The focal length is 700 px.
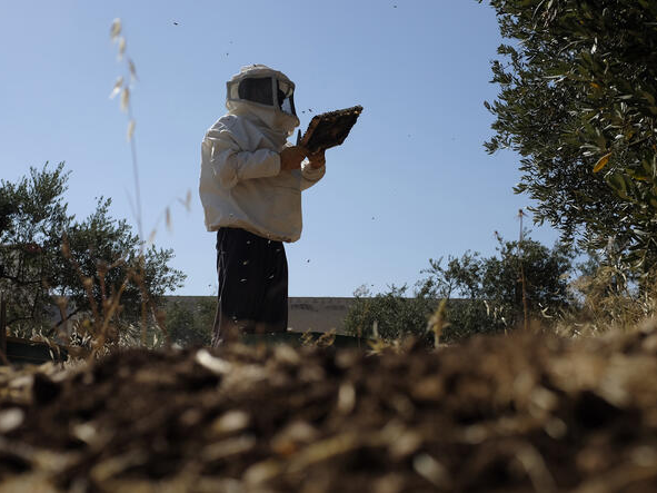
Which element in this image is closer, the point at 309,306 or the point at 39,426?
the point at 39,426

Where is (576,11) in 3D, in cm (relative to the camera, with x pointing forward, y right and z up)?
(569, 200, 190)

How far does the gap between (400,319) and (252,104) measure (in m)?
17.4

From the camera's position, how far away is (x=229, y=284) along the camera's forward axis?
6.07m

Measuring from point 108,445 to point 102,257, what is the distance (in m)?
19.2

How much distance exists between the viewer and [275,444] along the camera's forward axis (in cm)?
124

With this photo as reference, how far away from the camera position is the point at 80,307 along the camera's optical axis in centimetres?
1929

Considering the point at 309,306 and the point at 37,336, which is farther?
the point at 309,306

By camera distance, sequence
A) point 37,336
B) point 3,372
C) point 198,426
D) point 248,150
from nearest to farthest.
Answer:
point 198,426 < point 3,372 < point 37,336 < point 248,150

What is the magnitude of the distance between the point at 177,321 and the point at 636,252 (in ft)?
99.5

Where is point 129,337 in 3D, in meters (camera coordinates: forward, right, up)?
(3.99, -1.14, -0.52)

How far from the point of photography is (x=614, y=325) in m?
4.34

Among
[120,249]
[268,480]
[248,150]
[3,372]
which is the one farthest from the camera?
[120,249]

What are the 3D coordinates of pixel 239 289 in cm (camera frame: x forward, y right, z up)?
(606, -77, -38)

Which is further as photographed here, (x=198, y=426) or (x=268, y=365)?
(x=268, y=365)

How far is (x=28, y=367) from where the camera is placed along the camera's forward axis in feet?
6.93

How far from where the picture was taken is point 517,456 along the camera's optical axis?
1106 mm

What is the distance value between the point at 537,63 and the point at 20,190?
612 inches

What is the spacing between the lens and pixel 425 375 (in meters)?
1.42

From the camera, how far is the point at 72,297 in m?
19.7

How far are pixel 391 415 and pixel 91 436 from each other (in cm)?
59

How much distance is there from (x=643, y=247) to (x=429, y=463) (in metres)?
4.76

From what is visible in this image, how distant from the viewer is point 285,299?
6409 mm
